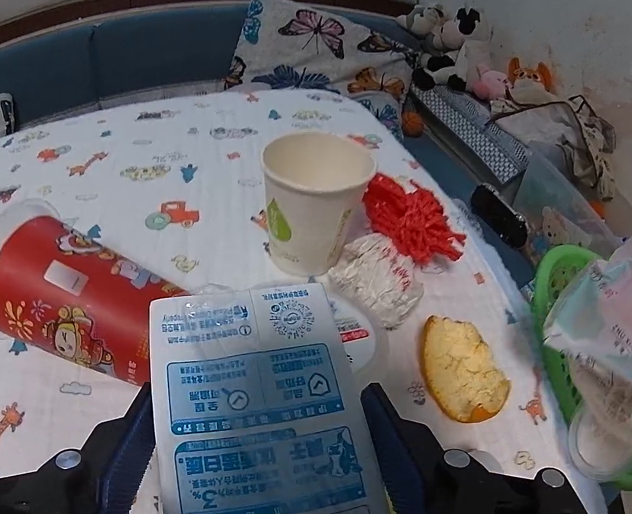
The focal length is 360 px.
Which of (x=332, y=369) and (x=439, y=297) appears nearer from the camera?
(x=332, y=369)

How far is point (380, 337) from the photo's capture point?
7.68 inches

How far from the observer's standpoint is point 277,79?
99.6cm

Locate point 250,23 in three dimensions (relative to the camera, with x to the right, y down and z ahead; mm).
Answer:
(-171, -737, 943)

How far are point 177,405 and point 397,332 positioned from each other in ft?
0.572

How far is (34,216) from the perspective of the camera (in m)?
0.154

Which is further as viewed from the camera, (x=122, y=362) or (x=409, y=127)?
(x=409, y=127)

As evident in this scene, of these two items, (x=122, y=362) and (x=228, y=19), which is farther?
(x=228, y=19)

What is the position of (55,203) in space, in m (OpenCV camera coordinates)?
(-0.240, -0.058, 0.272)

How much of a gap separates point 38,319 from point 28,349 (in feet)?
0.240

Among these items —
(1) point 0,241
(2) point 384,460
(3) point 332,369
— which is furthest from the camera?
(1) point 0,241

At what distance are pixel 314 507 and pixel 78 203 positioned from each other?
1.035 feet

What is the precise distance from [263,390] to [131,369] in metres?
0.085

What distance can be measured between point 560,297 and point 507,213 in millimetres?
728

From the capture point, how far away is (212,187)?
314 mm

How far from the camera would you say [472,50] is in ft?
3.303

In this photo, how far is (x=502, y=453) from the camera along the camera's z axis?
186 mm

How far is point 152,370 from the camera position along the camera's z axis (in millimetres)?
97

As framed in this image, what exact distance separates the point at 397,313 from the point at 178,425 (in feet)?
0.519

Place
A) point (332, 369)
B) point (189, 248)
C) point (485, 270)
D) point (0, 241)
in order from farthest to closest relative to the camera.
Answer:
point (485, 270) > point (189, 248) > point (0, 241) > point (332, 369)

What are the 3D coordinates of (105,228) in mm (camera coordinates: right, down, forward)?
(-171, -28, 260)

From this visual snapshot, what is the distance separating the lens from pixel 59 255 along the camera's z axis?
14.5 centimetres

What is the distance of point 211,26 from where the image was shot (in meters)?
0.949
